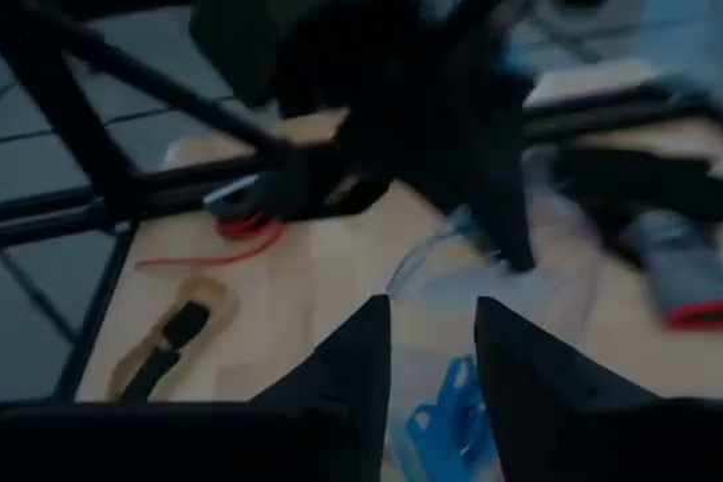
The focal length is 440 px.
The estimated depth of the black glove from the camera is 43 centimeters.
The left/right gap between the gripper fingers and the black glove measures 22 centimeters to the right.
